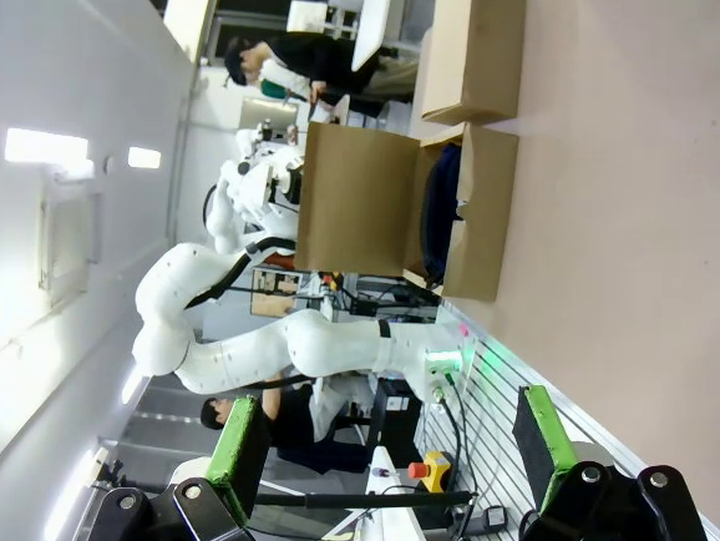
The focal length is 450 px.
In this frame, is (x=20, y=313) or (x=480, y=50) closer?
(x=480, y=50)

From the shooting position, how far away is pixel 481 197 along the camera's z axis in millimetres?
626

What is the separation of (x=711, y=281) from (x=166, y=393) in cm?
505.6

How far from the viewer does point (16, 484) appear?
191.9cm

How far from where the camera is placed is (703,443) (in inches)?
10.24

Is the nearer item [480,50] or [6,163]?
[480,50]

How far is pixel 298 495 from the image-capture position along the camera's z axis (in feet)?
2.02

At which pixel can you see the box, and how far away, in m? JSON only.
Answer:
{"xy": [481, 217], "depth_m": 0.631}

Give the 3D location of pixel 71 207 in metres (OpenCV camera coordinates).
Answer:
(-2.010, -0.456, 2.706)

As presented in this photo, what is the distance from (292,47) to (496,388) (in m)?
2.22

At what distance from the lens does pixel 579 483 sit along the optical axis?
8.9cm

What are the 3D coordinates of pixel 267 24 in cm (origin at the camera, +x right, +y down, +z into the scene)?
(-125.8, -335.5, 547.1)

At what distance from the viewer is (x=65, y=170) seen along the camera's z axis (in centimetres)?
253.6

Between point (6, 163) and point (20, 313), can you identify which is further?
point (20, 313)

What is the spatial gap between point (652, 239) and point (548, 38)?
340 mm

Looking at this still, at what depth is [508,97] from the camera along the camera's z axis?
605 millimetres

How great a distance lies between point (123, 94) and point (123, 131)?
0.34m

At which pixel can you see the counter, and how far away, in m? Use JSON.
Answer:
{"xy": [637, 228], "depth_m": 0.372}

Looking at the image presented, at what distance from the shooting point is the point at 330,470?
333.0 cm
